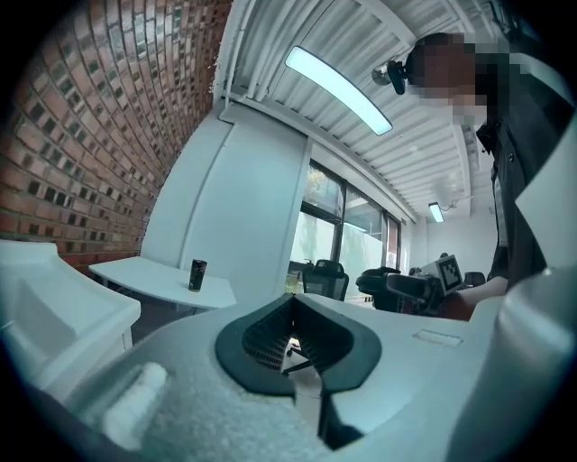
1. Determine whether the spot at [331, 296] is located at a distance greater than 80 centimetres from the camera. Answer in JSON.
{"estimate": true}
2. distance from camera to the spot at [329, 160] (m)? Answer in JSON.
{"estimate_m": 1.983}
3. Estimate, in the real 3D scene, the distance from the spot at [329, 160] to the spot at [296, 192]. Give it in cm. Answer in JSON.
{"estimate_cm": 100.1}
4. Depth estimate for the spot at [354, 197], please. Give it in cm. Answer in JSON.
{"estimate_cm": 250.4}
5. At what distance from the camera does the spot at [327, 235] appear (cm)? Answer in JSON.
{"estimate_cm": 208.2}
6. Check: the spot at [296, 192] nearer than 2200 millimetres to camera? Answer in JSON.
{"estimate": true}
